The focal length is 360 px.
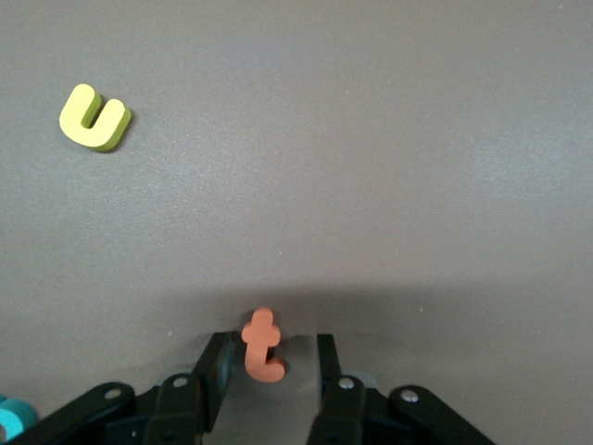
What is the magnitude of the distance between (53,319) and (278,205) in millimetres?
111

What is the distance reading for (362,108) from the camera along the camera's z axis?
0.567 feet

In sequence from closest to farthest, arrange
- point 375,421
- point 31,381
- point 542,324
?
point 375,421, point 31,381, point 542,324

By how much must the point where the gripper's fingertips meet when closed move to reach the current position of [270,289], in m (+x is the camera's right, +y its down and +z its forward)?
(-0.002, -0.030, 0.001)

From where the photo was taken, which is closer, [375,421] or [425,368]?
[375,421]

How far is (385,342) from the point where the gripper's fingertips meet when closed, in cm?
5.2

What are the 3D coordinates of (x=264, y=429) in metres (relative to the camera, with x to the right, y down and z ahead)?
(-0.016, 0.093, 0.161)

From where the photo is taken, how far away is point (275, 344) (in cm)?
15.6

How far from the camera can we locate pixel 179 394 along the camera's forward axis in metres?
0.110

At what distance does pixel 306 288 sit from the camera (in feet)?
0.544

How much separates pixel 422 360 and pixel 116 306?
142mm

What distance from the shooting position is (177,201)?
163 mm

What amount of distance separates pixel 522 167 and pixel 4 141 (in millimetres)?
244

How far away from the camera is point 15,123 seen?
15.8cm

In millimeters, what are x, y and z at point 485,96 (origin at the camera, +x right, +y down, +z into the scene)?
(93, -64, 179)

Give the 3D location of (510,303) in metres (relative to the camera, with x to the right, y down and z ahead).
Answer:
(0.103, 0.039, 0.174)

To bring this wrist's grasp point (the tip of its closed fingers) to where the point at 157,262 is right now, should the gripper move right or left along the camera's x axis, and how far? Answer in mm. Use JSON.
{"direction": "left", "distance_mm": 53}

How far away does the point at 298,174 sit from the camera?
168mm

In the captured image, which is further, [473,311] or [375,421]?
[473,311]

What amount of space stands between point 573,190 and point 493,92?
0.210 ft

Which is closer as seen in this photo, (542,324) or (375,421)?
(375,421)

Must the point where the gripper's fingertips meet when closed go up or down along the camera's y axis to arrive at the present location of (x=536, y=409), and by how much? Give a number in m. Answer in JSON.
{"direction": "down", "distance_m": 0.030}

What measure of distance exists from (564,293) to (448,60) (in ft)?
0.424

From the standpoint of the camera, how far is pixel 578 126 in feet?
0.597

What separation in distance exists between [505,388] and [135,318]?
177 mm

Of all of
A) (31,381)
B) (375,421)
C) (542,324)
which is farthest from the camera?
(542,324)

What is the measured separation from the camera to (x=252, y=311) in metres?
0.163
